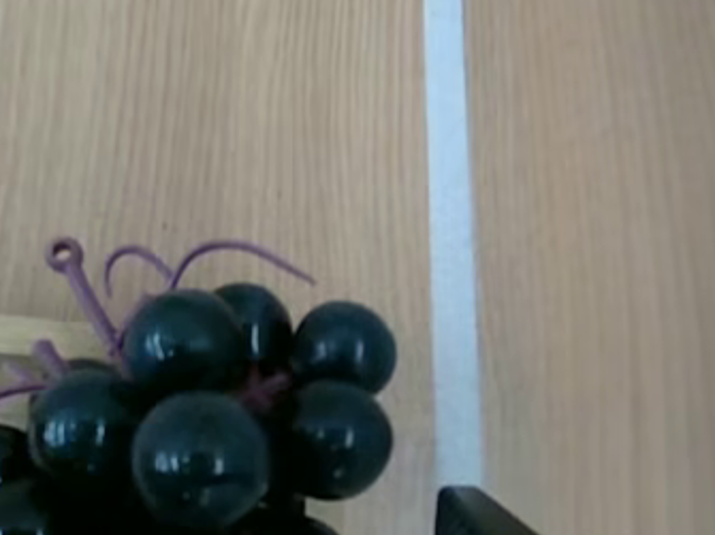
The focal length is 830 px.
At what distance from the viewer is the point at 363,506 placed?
194 mm

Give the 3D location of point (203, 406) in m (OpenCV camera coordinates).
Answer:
(-0.023, 0.021, 0.122)

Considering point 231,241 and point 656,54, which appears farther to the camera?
point 656,54

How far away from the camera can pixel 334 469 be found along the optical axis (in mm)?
136

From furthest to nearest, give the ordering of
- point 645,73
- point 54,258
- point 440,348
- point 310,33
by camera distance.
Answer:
point 645,73
point 310,33
point 440,348
point 54,258

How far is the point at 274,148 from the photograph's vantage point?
0.218 m

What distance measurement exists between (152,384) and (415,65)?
0.138 m

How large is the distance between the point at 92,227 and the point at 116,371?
0.069 m

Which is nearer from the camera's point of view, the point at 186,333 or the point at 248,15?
the point at 186,333

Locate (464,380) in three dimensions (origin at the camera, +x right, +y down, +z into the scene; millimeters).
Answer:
(26, 29, 210)

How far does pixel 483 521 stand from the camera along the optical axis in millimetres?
101

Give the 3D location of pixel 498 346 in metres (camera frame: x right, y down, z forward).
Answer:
(0.036, 0.021, 0.216)

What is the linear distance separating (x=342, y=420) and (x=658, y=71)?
17.6 cm

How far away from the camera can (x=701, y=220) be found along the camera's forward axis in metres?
0.246

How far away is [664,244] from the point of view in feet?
0.788

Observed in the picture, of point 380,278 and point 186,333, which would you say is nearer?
point 186,333

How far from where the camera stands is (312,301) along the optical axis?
0.207m

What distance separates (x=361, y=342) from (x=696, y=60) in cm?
17.2

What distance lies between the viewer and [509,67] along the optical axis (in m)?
0.246

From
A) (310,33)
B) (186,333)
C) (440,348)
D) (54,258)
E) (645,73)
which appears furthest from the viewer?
(645,73)

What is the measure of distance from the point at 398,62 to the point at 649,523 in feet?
0.458

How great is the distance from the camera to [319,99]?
0.226 meters
